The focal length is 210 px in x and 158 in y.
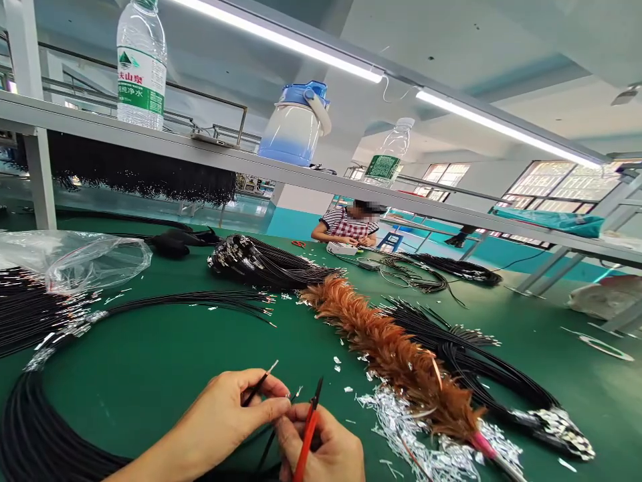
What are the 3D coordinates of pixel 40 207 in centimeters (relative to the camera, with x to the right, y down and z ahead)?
(-80.0, -12.8, 46.6)

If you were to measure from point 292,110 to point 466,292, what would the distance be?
1.331m

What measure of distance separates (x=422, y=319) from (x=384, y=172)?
2.056 feet

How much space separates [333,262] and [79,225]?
3.977 ft

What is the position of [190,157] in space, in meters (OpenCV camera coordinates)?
(-0.221, -0.190, 0.322)

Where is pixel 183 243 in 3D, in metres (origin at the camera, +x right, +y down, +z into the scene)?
(-0.471, 0.012, 0.646)

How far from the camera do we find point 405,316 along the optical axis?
0.737 meters

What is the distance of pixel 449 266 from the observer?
5.298 feet

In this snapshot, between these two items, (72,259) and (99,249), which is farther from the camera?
(99,249)

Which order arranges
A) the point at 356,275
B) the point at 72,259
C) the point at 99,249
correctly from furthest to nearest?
the point at 356,275
the point at 99,249
the point at 72,259

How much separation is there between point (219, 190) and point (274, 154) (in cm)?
159.4

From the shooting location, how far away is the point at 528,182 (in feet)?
24.141

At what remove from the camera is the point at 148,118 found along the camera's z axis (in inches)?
11.78

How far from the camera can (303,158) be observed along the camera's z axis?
43.8cm

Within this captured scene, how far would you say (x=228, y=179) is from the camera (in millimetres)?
1715

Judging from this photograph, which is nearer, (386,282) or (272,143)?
(272,143)

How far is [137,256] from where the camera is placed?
562 millimetres

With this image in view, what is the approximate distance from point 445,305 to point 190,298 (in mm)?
978

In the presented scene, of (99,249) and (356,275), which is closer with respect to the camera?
(99,249)

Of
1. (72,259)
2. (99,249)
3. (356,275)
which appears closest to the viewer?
(72,259)

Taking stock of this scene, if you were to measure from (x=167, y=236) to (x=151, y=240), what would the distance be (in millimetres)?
75

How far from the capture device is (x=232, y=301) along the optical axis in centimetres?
52.3

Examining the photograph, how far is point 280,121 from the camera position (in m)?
0.395
